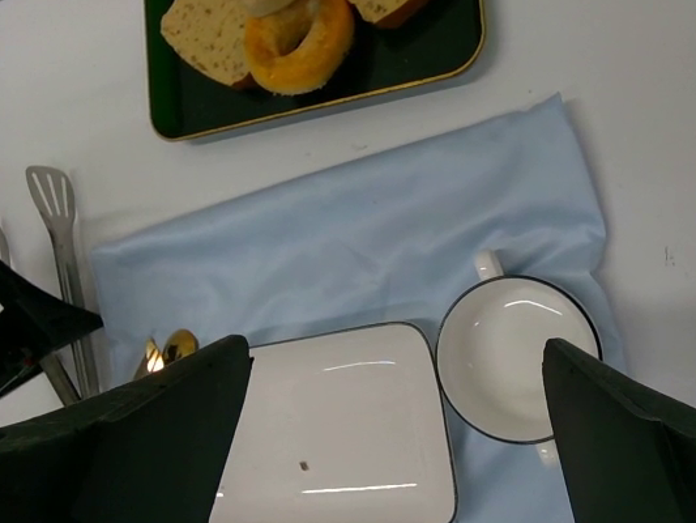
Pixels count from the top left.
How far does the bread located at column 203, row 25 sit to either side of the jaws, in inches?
Left by 7.1 in
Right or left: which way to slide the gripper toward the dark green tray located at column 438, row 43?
Right
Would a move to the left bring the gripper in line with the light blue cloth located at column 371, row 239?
Yes
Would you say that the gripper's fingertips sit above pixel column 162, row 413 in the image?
Yes
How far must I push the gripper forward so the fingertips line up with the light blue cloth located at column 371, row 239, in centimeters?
Approx. 20.7 cm
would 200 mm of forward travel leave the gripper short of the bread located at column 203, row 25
Yes
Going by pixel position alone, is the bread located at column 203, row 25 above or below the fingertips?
Above
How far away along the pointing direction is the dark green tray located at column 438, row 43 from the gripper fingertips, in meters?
Approx. 0.317 m
